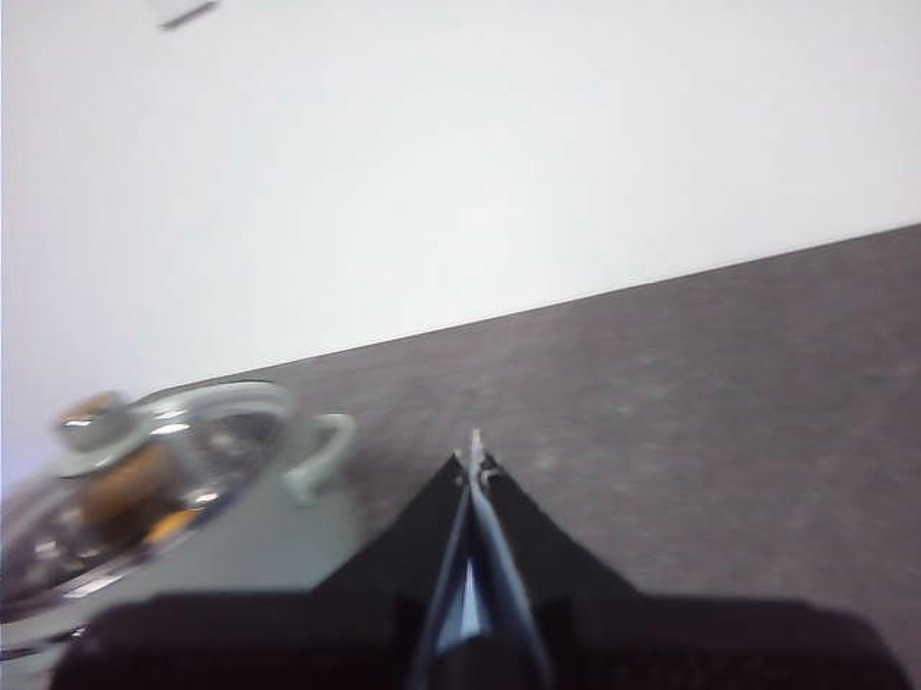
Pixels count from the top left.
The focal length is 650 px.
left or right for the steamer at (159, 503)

Left

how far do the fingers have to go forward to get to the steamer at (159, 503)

29.1cm

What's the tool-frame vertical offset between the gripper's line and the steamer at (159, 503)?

21.3cm down

